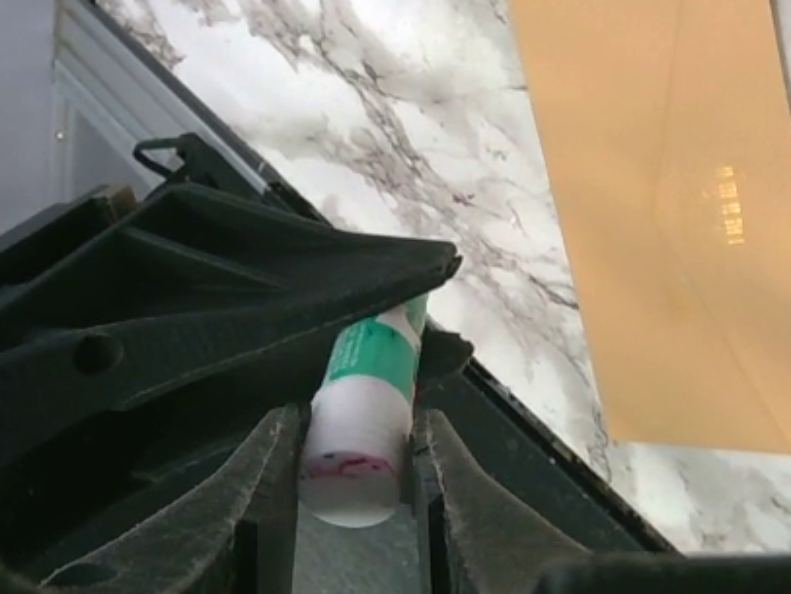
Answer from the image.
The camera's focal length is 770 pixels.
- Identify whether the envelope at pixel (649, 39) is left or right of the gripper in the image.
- Right
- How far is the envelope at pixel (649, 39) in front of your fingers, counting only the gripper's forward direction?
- Approx. 0.204 meters
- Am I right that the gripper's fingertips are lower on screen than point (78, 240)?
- Yes
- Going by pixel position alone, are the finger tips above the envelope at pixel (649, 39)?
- No
